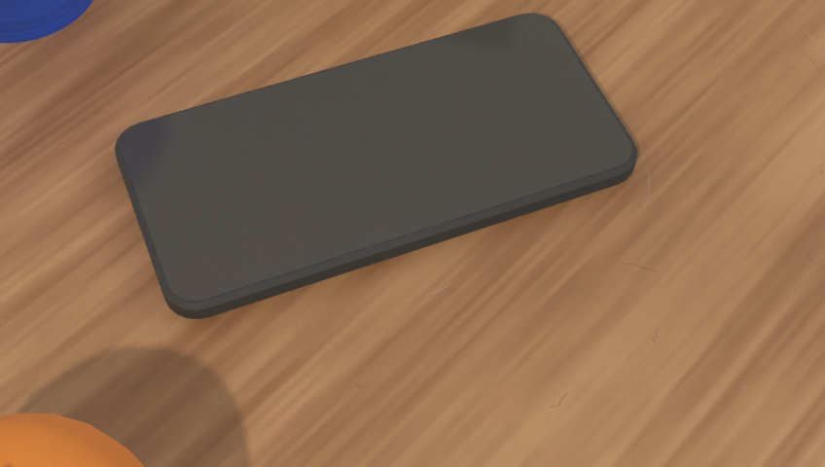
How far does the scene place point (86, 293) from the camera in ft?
1.208

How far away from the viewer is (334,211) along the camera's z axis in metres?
0.377

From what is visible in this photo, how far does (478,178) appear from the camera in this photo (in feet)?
1.262

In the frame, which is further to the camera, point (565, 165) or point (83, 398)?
point (565, 165)

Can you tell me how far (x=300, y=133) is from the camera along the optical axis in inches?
15.49

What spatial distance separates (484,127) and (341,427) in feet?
0.354

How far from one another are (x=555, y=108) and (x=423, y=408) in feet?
0.362

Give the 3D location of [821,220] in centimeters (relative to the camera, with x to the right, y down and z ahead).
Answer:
(12.5, -0.4, 38.8)

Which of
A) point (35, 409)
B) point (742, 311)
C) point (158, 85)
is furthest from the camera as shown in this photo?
point (158, 85)

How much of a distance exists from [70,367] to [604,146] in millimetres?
172

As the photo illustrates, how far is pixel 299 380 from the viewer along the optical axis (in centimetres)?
35.3

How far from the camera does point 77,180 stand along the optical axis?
1.285 ft

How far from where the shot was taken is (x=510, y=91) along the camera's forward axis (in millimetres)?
405

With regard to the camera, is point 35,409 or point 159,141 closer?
point 35,409

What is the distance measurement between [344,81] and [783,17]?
0.155 metres

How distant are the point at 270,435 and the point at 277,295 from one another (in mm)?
45

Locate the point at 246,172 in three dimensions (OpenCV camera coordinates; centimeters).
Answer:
(-5.0, -1.8, 38.4)

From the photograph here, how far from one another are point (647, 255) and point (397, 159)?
8.1 centimetres

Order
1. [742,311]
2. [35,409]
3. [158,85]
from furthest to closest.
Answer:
[158,85] > [742,311] > [35,409]

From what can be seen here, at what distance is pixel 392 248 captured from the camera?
1.219 ft

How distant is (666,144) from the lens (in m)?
0.404

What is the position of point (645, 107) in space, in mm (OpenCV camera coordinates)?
(76, -41, 413)
